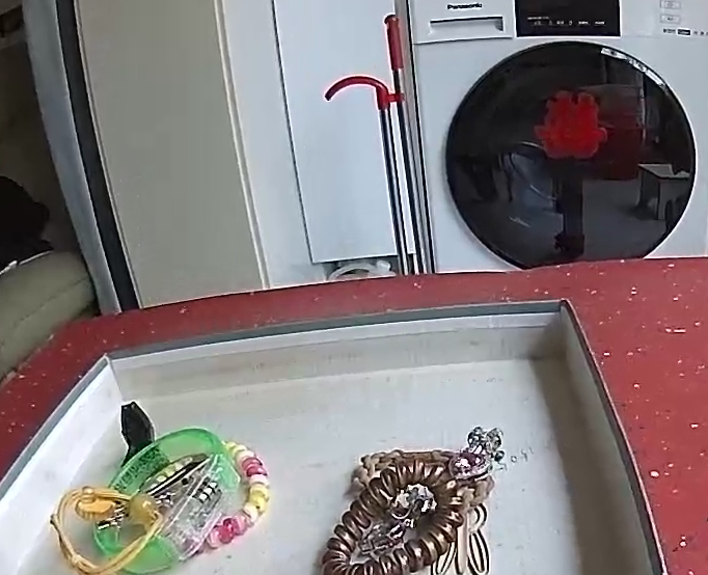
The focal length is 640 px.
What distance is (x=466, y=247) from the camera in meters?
1.317

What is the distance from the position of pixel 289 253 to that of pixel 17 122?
805 millimetres

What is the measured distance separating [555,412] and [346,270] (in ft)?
3.745

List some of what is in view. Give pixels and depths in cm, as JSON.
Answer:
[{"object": "brown coil", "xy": [399, 524], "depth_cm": 23.1}]

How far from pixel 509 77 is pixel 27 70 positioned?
1.152 meters

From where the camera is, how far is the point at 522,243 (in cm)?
129.0

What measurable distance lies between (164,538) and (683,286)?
0.386 metres

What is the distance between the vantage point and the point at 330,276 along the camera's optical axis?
144.0 cm

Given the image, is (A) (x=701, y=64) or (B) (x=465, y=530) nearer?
(B) (x=465, y=530)

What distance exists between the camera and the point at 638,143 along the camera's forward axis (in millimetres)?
1166

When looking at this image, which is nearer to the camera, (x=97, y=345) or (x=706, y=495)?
(x=706, y=495)

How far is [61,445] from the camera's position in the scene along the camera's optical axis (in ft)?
1.109

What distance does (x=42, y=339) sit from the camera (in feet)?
3.256

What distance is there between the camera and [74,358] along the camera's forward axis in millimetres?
516

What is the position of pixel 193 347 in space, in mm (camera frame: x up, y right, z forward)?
(-33, -100, 389)

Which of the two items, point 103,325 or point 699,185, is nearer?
point 103,325

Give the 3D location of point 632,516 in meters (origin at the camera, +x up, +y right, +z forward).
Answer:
(-0.078, 0.097, 0.196)

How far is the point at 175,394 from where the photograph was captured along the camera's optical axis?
39.5 centimetres
